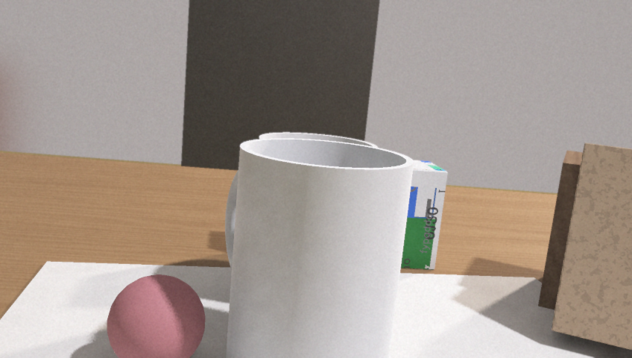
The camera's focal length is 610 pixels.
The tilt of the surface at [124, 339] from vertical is 0°.
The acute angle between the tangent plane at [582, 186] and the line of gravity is 18°.
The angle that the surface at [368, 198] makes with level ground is 90°.
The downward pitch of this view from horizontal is 11°.
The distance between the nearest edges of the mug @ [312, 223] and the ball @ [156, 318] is 10 mm.
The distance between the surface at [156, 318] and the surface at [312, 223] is 79 mm.
